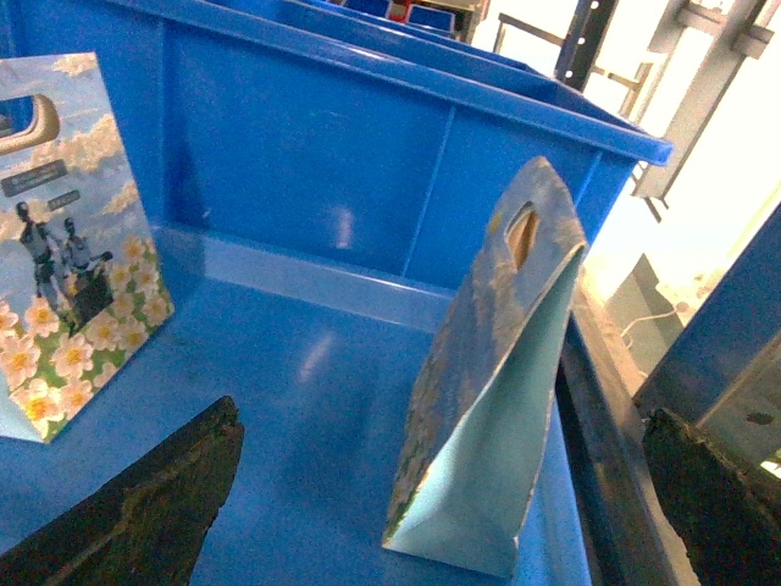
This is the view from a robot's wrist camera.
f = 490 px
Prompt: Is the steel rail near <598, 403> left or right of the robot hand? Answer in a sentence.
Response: To grasp the steel rail near <598, 403>, the jaws have to slide right.

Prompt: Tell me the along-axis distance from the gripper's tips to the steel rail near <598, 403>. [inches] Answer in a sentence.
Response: The steel rail near <598, 403> lies ahead of the gripper tips, along the gripper axis, by 6.4 inches.

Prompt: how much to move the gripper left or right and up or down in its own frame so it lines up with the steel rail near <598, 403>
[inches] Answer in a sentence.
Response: The alignment correction needed for the steel rail near <598, 403> in the gripper's own frame is 4.5 inches right and 5.6 inches down.

